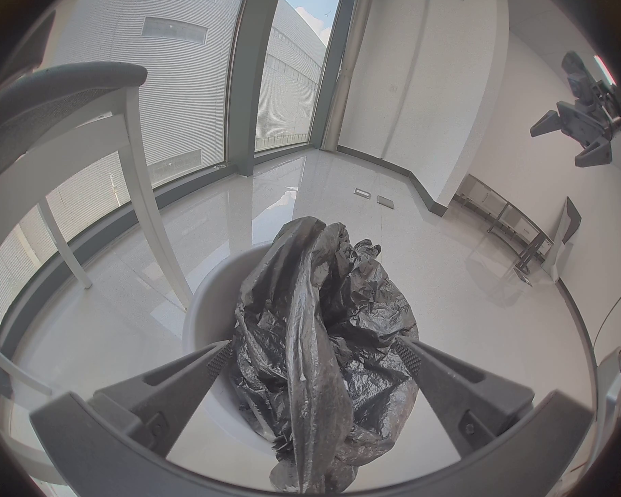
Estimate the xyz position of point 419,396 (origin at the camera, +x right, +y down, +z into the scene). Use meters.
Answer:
(0.272, 0.362, 0.307)

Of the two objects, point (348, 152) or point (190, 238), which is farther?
point (348, 152)

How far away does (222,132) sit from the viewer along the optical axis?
31.89 inches

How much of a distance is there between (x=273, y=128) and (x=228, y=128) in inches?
23.11

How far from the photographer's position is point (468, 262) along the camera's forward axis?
0.802 metres

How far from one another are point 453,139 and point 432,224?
0.821 m

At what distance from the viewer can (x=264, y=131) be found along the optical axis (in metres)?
1.170

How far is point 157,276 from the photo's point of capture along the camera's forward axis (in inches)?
14.95

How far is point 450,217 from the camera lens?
1.309 metres

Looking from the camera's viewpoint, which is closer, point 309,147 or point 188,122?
point 188,122

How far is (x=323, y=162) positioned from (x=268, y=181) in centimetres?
80.7

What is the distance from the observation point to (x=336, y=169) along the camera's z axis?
1445mm

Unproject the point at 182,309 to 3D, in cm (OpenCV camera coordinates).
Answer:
(-29.9, 14.2, 34.1)

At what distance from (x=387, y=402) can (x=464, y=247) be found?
127.3cm

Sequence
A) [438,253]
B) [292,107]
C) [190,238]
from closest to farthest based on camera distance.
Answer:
1. [190,238]
2. [438,253]
3. [292,107]

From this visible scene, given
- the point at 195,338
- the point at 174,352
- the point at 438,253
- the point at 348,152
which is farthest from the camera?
the point at 348,152

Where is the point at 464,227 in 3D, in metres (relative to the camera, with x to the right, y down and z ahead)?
(1.370, -0.196, 1.252)

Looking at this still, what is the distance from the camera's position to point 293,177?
42.60 inches

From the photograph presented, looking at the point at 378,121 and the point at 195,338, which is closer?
the point at 195,338

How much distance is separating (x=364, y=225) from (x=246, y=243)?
53.1cm

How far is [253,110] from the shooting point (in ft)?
2.431

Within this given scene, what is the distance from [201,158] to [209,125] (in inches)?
7.14

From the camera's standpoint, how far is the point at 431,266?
2.238 ft
